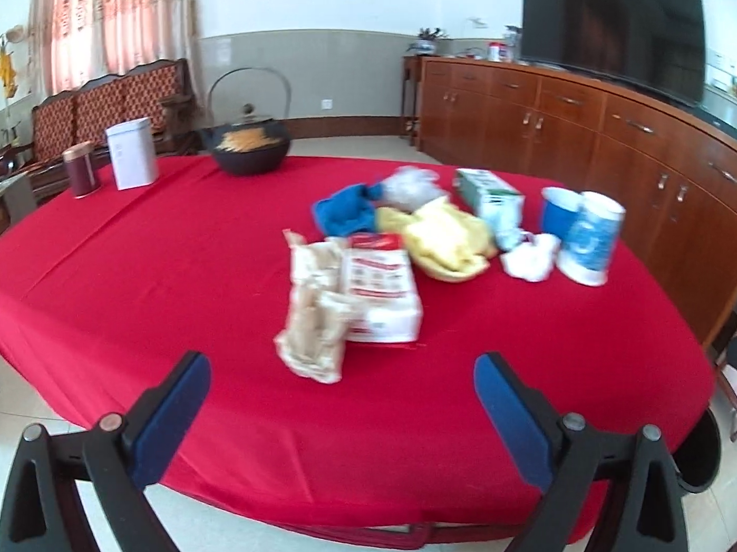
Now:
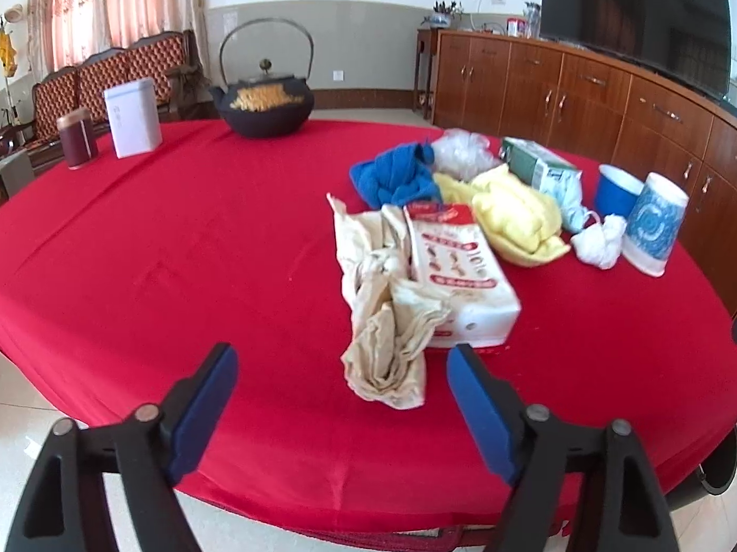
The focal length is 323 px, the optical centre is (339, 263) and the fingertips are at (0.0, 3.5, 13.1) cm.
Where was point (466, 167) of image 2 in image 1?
[413, 199]
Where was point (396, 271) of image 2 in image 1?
[326, 286]
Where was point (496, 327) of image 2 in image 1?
[402, 327]
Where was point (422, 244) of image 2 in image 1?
[350, 266]
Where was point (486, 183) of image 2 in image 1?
[423, 213]
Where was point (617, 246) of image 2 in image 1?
[548, 261]
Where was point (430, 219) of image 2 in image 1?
[365, 247]
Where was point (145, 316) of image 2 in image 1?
[148, 321]
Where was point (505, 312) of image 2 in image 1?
[406, 315]
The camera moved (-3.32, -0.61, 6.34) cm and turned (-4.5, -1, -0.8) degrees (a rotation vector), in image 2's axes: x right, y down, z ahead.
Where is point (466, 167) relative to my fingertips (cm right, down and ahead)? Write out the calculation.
Match in image 1: (413, 199)
Lens distortion: too large to triangulate
Depth ≈ 30.1 cm
Right of the camera ≈ 13.0 cm
Down from the camera ≈ -9.8 cm
From the fingertips = (right, down, depth) - fingertips = (13.0, -9.8, 30.1) - (0.0, 3.5, 13.1) = (13.0, -13.3, 17.0) cm
Would the fingertips close on that exact spot? no
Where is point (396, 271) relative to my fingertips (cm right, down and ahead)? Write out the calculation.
Match in image 1: (326, 286)
Lens distortion: small
Without the rotation = (326, 286) rotated by (4.5, 1, 0.8) degrees = (332, 260)
Disparity in x = 332 - 396 = -64 px
Pixels from centre = 332 - 339 = -7 px
Depth = (focal length * move right - pixels from centre * move ahead) / disparity = (323 * (-3.32) - (-7) * 6.34) / (-64) = (-1072.36 - (-44.38)) / (-64) = -1027.98 / (-64) = 16.1 cm
Right of the camera = (x - centre x) * depth / focal length = (396 - 339) * 16.1 / 323 = 2.8 cm
Down from the camera = (y - centre y) * depth / focal length = (271 - 263) * 16.1 / 323 = 0.4 cm
From the fingertips = (right, down, depth) - fingertips = (2.8, 0.4, 16.1) - (0.0, 3.5, 13.1) = (2.8, -3.1, 3.0) cm
Would the fingertips close on that exact spot? no
